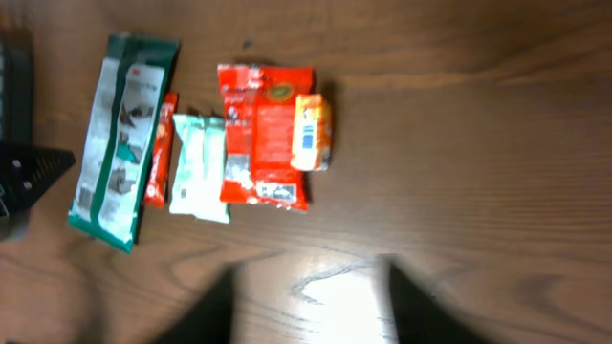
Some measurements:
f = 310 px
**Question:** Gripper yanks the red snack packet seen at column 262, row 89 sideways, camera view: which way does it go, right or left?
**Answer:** Right

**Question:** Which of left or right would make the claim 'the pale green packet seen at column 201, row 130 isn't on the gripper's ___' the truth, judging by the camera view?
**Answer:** Right

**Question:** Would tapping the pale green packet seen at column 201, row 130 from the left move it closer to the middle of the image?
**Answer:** Yes

